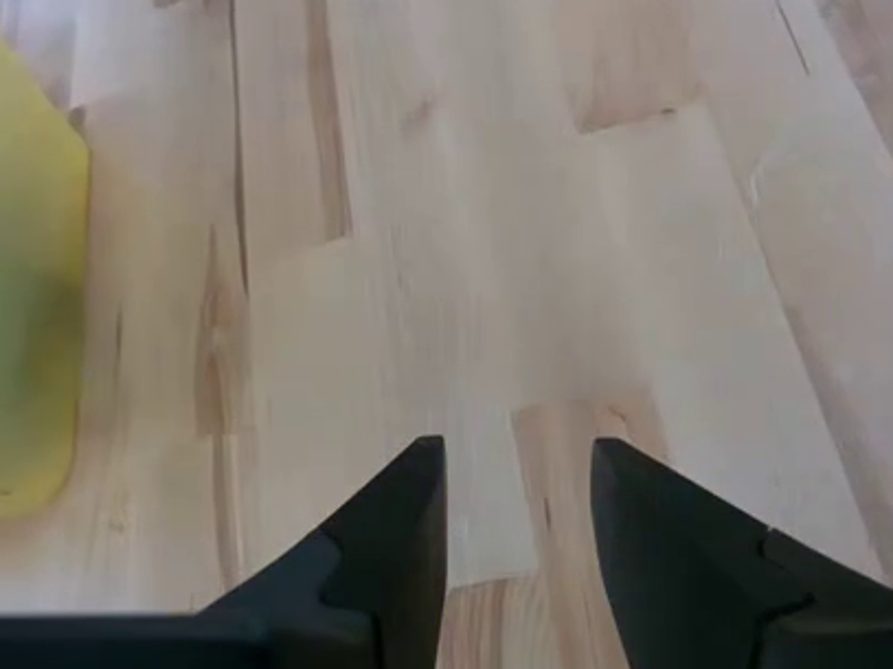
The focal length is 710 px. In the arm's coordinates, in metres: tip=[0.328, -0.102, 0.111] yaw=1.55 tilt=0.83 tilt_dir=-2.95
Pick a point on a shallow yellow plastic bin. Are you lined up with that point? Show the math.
Shallow yellow plastic bin: pixel (14, 303)
Where the gripper would land if it went straight down: (575, 571)
Offset right in the image ≈ -0.185 m
Offset up in the image ≈ 0.090 m
Image right, in the arm's axes = (cos(yaw), sin(yaw)) = (cos(1.55), sin(1.55)) = (0.021, 1.000)
Image up, in the arm's axes = (-sin(yaw), cos(yaw)) = (-1.000, 0.021)
Move = offset right × image right + offset up × image up = -0.185 × (0.021, 1.000) + 0.090 × (-1.000, 0.021) = (-0.094, -0.183) m
Target = tip + move = (0.328, -0.102) + (-0.094, -0.183) = (0.234, -0.285) m
Distance to move = √((-0.094)² + (-0.183)²) = 0.206 m
Lined up (within 0.02 m)? 0.206 ≥ 0.02, so no
